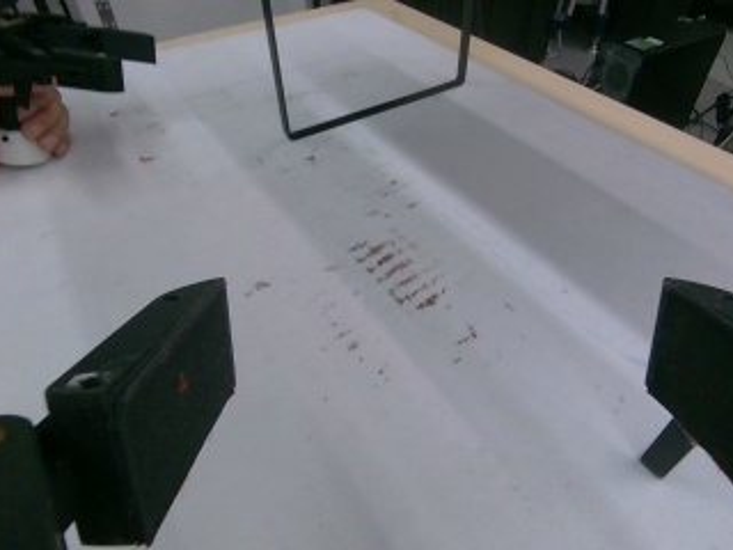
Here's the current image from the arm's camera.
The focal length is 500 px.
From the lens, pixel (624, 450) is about 22.6 centimeters away.
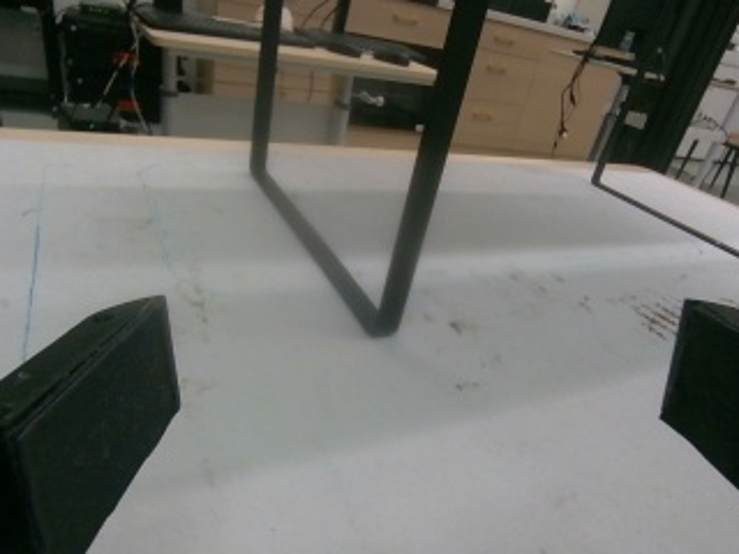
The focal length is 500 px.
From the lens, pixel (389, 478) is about 15.5 centimeters away.
